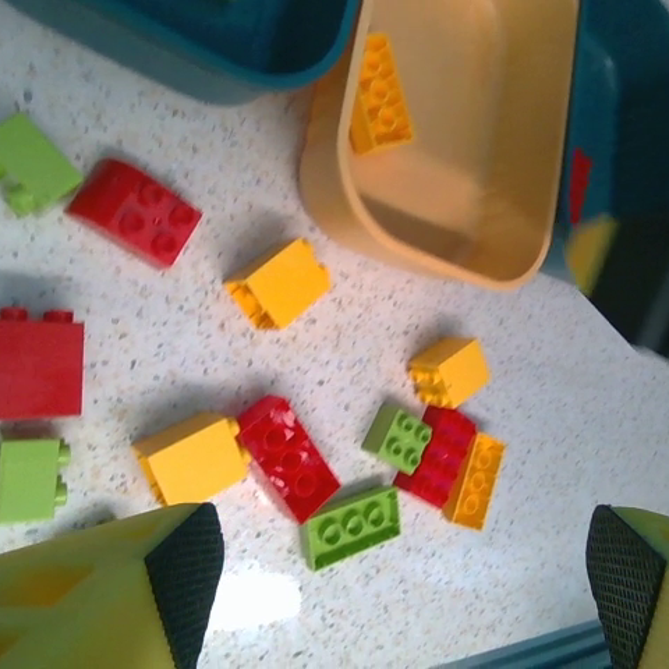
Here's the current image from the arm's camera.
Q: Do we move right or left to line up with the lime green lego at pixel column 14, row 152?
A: Confirmed: left.
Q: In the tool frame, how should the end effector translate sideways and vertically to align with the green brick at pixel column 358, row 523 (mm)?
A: To line the gripper up with the green brick at pixel column 358, row 523 in its own frame, it should move 28mm to the left and 179mm down.
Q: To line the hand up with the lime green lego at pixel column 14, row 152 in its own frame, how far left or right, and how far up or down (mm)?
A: The in-plane displacement from the gripper axis to the lime green lego at pixel column 14, row 152 amounts to 150mm to the left and 41mm up.
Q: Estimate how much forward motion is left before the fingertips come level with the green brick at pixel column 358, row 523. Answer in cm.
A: 17.3cm in the pointing direction.
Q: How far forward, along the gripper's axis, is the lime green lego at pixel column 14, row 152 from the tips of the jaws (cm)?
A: Around 14.3cm to go.
